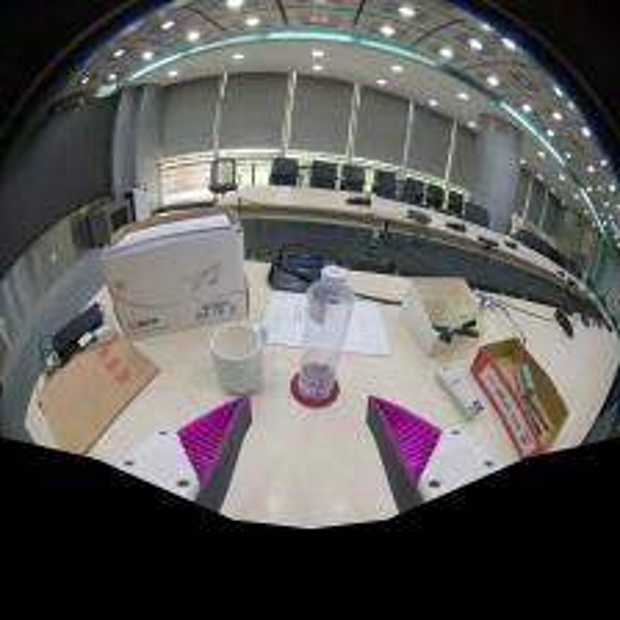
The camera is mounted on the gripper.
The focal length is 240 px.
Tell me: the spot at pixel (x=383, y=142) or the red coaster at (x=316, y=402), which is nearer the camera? The red coaster at (x=316, y=402)
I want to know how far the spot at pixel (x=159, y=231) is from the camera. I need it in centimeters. 46.8 centimeters
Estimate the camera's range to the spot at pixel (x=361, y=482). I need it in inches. 11.3 inches
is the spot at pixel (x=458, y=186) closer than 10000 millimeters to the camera Yes
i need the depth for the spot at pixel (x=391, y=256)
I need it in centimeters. 212.3 centimeters
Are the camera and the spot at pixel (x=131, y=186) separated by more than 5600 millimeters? No
